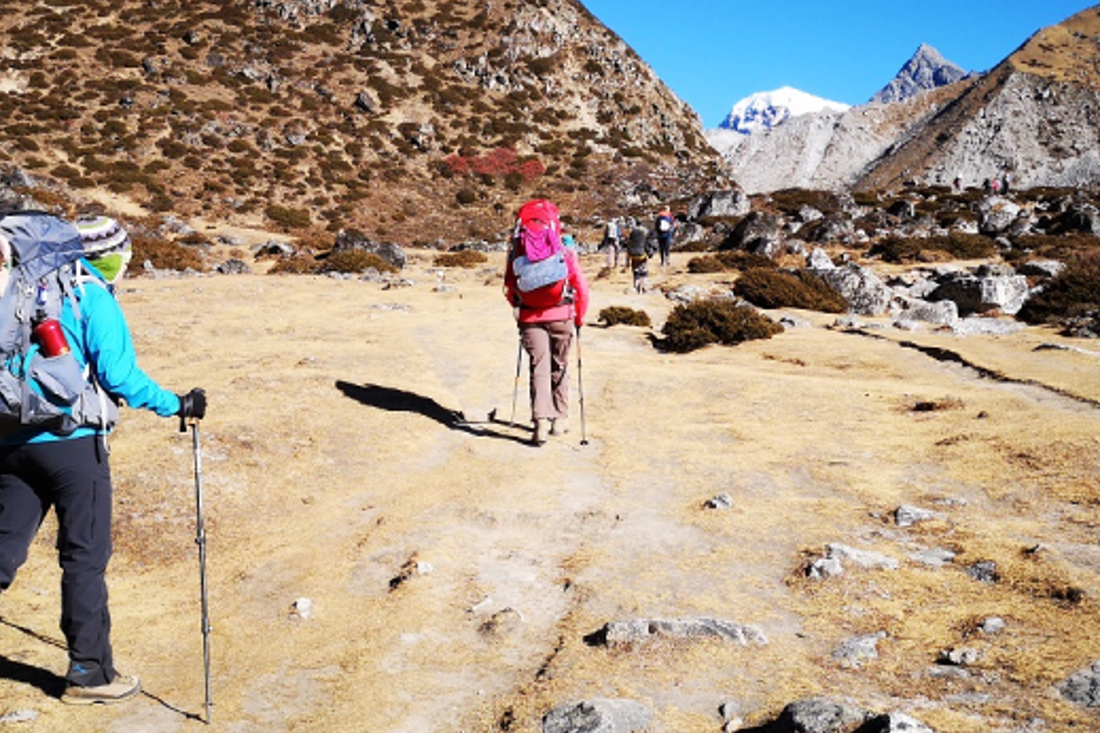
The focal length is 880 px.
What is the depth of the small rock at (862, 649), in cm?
484.0
